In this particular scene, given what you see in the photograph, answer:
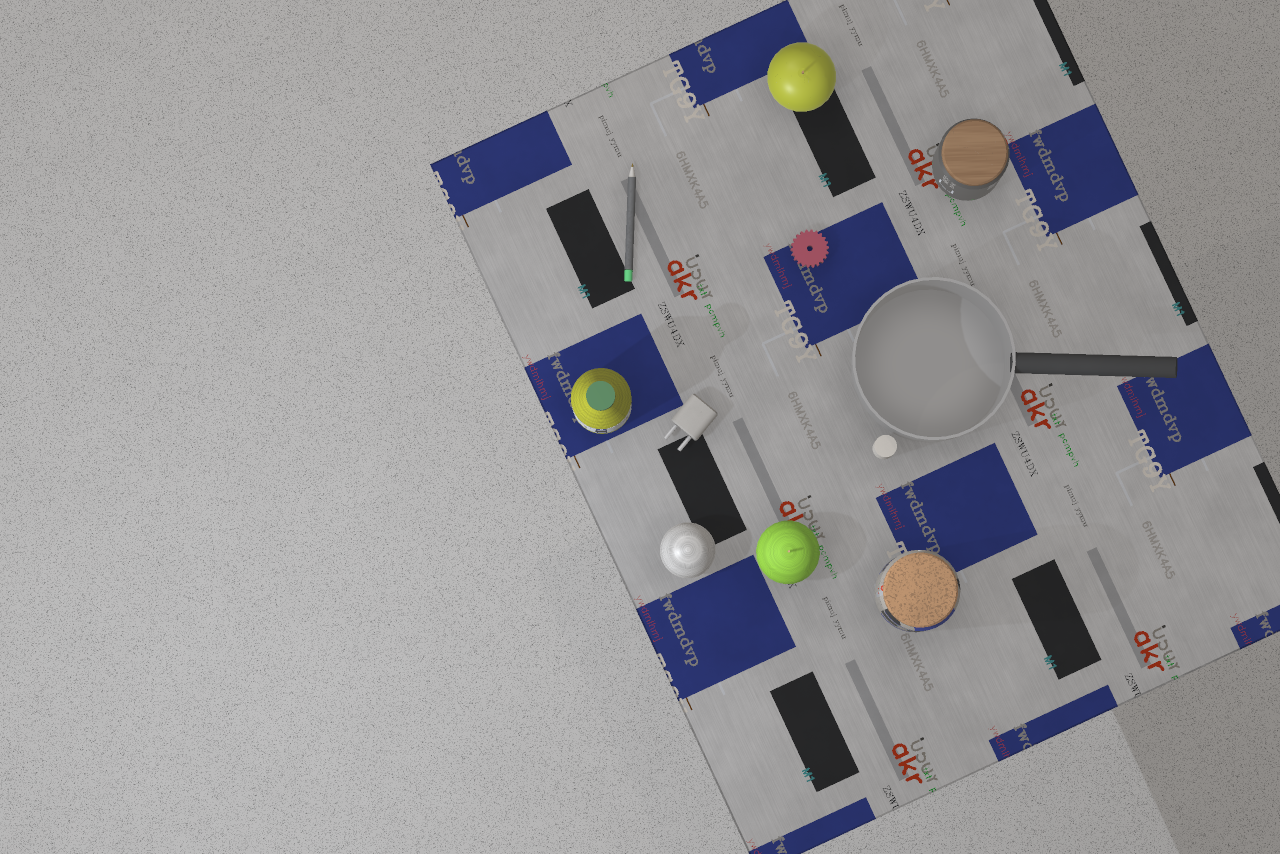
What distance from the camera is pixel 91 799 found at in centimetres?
583.1

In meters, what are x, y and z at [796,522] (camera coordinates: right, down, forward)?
(0.164, 0.100, 5.127)

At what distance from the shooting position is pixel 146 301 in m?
5.86

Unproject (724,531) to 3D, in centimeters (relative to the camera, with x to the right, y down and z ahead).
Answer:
(8.9, 11.0, 516.5)

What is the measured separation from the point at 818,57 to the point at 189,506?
1130mm

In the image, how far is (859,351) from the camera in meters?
5.17

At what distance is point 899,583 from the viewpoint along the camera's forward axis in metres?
5.03

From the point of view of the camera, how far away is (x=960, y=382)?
5169 mm

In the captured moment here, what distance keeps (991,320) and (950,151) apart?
212mm

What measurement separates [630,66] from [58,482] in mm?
848

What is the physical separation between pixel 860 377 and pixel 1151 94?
872mm

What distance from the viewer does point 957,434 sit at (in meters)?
5.08

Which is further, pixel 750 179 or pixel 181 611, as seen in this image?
pixel 181 611

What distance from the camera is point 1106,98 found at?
5.87m

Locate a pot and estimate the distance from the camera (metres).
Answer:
(955, 360), 5.171 metres

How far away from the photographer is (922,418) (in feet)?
16.95

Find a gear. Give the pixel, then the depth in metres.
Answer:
(809, 255), 5.169 metres
